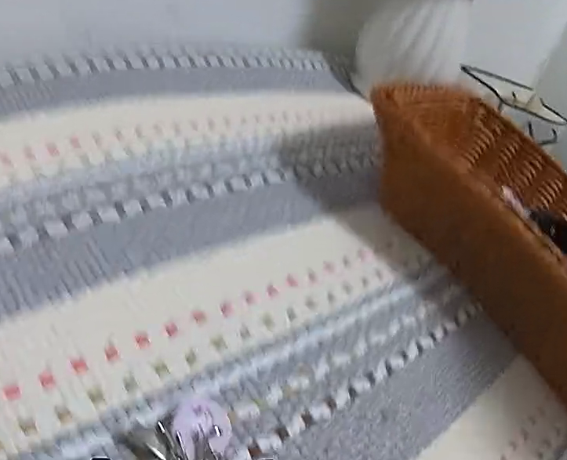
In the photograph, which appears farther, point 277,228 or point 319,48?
point 319,48

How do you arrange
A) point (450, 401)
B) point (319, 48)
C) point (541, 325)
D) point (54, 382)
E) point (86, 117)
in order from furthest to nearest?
point (319, 48), point (86, 117), point (541, 325), point (450, 401), point (54, 382)

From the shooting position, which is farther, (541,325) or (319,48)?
(319,48)

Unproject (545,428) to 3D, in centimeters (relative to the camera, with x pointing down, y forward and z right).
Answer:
(9.4, 21.8, 14.6)

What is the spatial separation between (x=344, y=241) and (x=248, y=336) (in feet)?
0.30

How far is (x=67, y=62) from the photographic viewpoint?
283 millimetres

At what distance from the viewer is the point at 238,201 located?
25.2 centimetres

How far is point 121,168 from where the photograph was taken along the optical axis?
239mm

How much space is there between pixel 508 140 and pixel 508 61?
452 mm

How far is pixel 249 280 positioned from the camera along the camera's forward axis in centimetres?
21.2

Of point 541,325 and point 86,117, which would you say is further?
point 86,117

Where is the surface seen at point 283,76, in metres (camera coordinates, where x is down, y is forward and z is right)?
(-0.128, 0.390, 0.004)

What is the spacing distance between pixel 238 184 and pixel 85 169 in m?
0.08

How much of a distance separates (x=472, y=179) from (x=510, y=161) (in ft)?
0.57

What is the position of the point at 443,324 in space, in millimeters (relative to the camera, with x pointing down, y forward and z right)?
(45, 242, 85)

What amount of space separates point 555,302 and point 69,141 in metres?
0.26

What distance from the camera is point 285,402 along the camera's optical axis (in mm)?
171

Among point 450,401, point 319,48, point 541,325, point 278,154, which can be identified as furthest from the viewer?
point 319,48

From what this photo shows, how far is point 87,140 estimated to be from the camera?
0.24m

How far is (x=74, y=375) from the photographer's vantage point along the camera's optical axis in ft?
0.48

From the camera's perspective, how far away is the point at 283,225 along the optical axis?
0.823 feet

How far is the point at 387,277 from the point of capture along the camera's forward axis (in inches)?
9.88

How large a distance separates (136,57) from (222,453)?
0.27m
